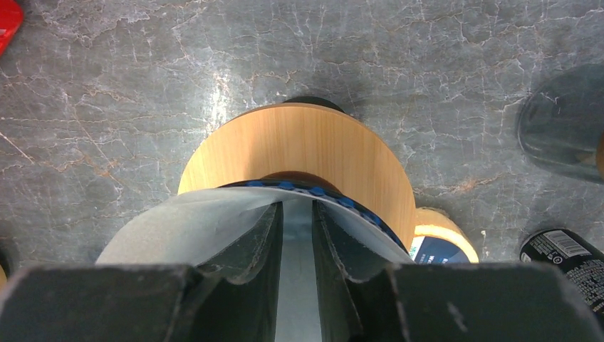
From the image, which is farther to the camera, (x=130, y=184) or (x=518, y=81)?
(x=130, y=184)

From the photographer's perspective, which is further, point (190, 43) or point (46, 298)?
point (190, 43)

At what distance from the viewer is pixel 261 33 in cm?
25.6

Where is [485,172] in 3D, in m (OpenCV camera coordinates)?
(0.171, 0.001, 0.282)

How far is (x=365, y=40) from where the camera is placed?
0.825ft

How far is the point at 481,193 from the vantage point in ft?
0.948

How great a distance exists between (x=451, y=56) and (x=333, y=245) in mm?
227

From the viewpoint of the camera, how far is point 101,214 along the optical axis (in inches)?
13.25

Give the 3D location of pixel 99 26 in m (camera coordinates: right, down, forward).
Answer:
(-0.176, -0.127, 0.266)

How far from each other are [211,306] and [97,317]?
0.013 m

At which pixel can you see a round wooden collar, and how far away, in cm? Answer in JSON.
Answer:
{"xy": [306, 142], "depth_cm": 12.8}

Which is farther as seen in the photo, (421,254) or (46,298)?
(421,254)

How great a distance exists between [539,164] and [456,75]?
0.373 feet

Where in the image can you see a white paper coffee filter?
(192, 224)

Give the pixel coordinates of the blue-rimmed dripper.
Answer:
(314, 189)

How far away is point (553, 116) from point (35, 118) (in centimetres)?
47.9

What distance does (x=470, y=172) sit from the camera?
0.283 metres

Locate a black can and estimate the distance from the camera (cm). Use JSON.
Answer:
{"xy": [566, 260], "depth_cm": 25.4}

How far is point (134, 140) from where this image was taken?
0.301 metres

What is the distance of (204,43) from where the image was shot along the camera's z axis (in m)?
0.263

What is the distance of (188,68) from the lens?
27.2cm
